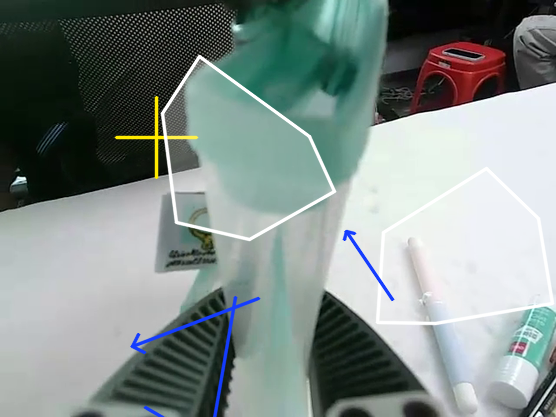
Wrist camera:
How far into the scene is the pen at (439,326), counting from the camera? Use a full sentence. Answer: The camera is separated from the pen at (439,326) by 0.273 m.
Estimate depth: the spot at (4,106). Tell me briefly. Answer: The depth at the spot at (4,106) is 0.518 m.
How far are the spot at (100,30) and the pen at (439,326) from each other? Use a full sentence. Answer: The segment joining the spot at (100,30) and the pen at (439,326) has a length of 0.453 m.
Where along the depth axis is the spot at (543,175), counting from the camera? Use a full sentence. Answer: In this image, the depth of the spot at (543,175) is roughly 0.425 m.
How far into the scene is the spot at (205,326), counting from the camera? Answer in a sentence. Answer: The distance from the camera to the spot at (205,326) comes out to 0.107 m.
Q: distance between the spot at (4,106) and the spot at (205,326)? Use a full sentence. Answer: Between the spot at (4,106) and the spot at (205,326), the distance is 0.562 m.
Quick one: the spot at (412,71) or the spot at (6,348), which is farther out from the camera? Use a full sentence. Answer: When the spot at (6,348) and the spot at (412,71) are compared by camera distance, the farther is the spot at (412,71).
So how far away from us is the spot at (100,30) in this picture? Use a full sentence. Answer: The estimated depth of the spot at (100,30) from the camera is 0.441 m.
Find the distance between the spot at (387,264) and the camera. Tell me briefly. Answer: The spot at (387,264) sits 0.337 m from the camera.
